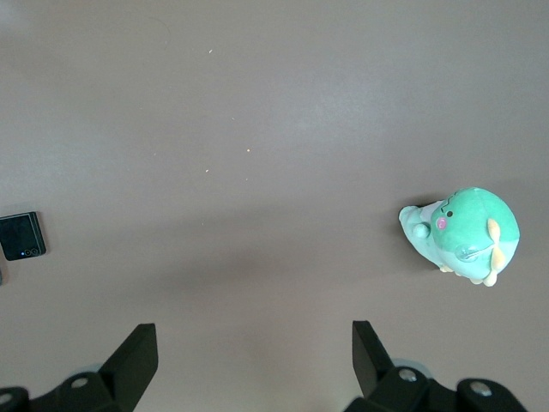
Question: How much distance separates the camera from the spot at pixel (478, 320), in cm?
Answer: 61.3 cm

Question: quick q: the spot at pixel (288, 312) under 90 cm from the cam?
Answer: yes

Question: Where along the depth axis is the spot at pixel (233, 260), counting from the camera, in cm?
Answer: 61.6 cm

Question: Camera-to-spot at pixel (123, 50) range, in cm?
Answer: 56.5 cm

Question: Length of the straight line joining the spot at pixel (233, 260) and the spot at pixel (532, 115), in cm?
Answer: 57.2 cm

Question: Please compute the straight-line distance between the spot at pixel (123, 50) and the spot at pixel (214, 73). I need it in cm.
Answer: 16.4 cm

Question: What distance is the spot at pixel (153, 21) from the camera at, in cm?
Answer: 55.6 cm

